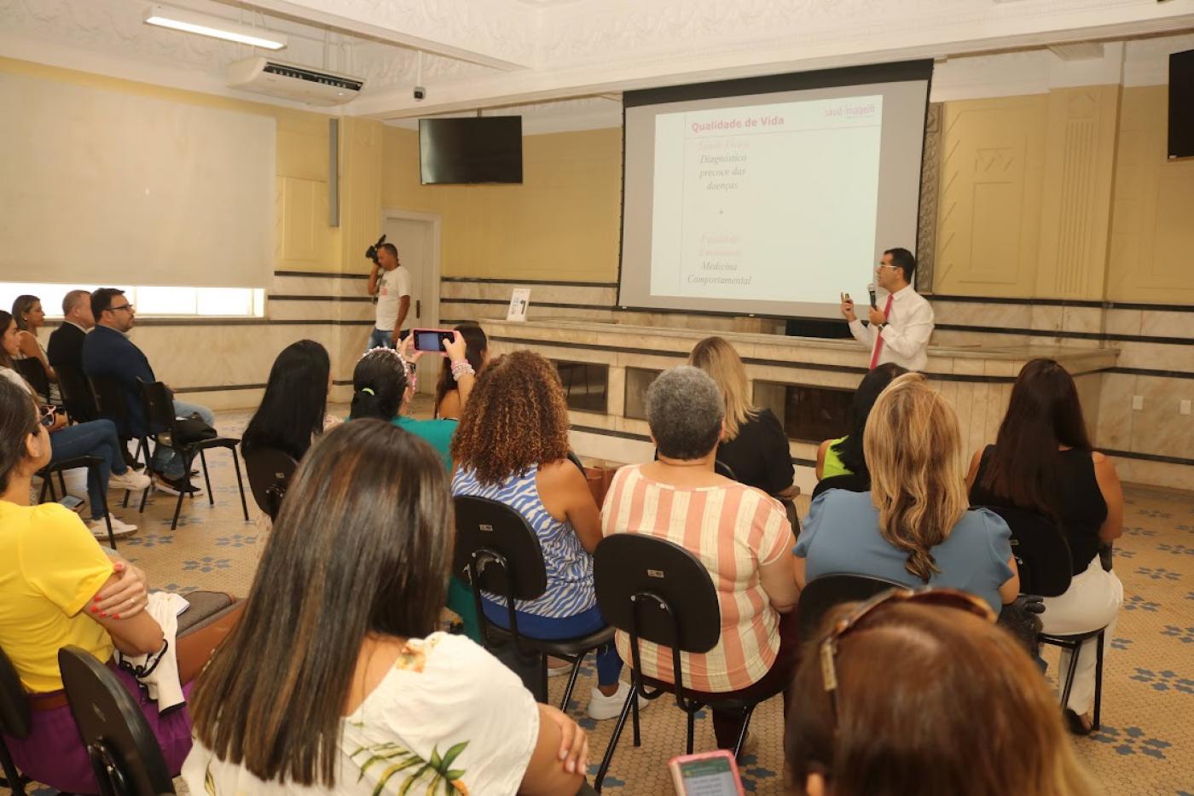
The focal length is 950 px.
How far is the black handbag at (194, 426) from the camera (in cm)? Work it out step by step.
Edge pixels: (172, 431), (217, 431)
Real size ≈ 25.2 cm
Size in the image = 217 − 172 = 45 px
Depth = focal length × real size / size in the image = 950 × 25.2 / 45 = 532.0 cm
